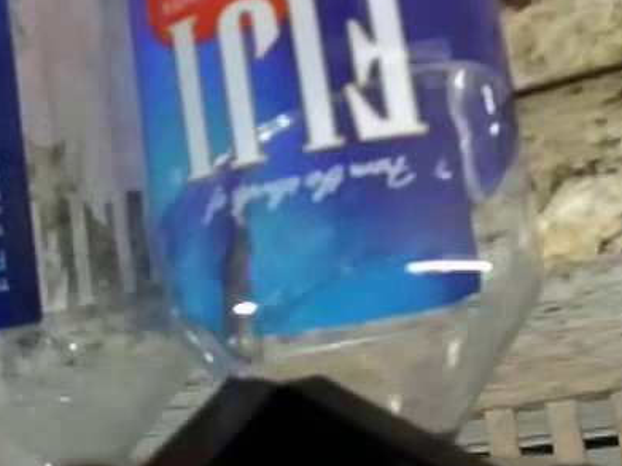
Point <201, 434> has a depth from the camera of 14 centimeters.
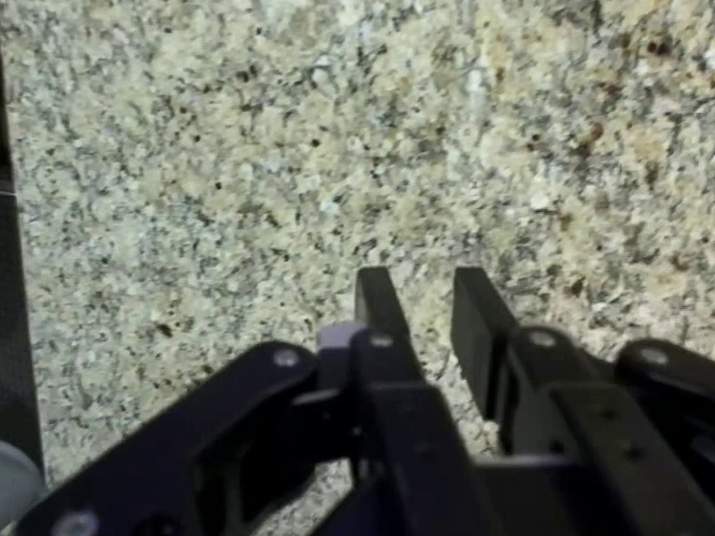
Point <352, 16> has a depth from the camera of 37 centimeters.
